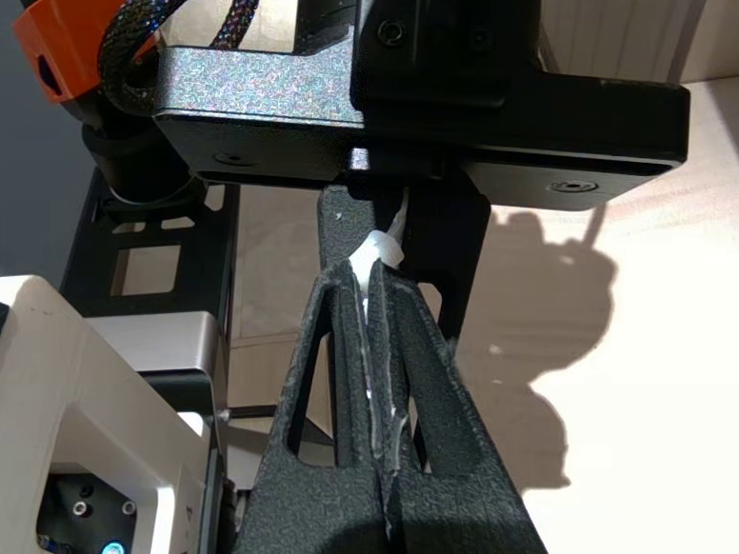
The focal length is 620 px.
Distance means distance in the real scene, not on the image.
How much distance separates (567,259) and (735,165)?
0.378 ft

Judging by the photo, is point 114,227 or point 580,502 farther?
point 114,227

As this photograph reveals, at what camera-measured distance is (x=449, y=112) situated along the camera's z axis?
0.443 feet

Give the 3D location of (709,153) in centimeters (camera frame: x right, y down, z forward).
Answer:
(19.8, -7.2, 38.2)

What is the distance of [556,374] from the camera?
317mm

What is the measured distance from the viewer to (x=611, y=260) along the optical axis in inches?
13.82

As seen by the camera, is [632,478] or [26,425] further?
[632,478]

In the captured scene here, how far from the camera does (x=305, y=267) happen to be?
4.411 ft

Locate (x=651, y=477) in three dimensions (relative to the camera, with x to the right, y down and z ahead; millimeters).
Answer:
(126, 90, 283)

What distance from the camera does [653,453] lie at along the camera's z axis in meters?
0.29

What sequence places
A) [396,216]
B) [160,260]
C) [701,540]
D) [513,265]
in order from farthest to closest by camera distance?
[160,260] → [513,265] → [701,540] → [396,216]

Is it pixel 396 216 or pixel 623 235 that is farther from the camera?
pixel 623 235

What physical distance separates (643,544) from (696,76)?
0.975ft

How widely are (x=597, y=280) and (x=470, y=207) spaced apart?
8.68 inches

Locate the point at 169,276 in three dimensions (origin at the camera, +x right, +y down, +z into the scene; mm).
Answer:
(-174, -1, 519)

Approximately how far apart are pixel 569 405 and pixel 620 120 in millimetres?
195

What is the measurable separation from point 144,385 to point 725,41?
401 mm

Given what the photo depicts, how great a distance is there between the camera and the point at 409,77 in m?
0.13

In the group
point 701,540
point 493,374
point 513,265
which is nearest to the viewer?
point 701,540

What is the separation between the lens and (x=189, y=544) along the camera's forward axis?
1.265 feet

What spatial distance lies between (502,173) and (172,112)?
3.03 inches

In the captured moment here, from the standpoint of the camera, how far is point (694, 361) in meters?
0.31

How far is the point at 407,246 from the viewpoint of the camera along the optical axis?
0.471 feet
